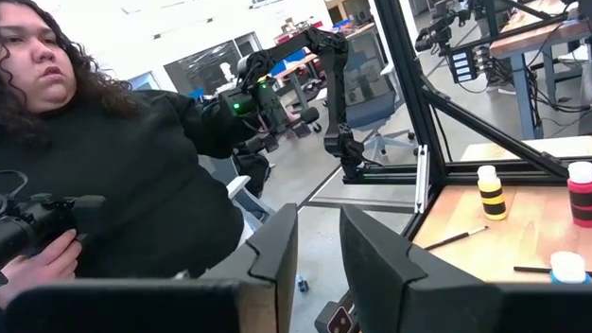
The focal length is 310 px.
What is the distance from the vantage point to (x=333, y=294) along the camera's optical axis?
167.5 centimetres

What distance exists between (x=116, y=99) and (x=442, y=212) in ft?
2.204

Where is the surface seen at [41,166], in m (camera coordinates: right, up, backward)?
(-0.392, -0.001, -0.464)

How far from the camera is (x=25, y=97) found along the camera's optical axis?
48.5cm

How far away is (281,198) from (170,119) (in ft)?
8.158

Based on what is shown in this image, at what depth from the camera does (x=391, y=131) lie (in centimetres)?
308.1

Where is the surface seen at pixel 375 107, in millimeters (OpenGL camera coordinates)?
(696, 516, -2680)

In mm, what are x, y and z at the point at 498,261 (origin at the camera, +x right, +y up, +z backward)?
(315, -147, -477)

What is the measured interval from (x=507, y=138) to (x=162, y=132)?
662mm

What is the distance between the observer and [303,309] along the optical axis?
1.669 m

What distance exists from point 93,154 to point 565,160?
86.1 centimetres

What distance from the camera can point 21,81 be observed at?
1.568 feet

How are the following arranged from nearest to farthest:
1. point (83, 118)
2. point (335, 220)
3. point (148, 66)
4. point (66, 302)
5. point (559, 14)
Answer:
point (66, 302) < point (83, 118) < point (559, 14) < point (335, 220) < point (148, 66)

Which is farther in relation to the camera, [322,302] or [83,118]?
[322,302]

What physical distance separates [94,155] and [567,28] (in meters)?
1.859

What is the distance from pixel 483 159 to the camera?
73.1 cm

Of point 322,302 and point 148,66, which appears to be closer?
point 322,302

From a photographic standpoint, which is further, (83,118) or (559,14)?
(559,14)

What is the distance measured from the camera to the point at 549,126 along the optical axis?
1849 millimetres

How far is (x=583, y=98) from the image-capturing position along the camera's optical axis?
209.3 centimetres

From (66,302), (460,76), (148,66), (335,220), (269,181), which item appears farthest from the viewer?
(148,66)

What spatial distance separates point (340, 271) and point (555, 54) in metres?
2.678

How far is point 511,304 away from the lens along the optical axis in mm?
36
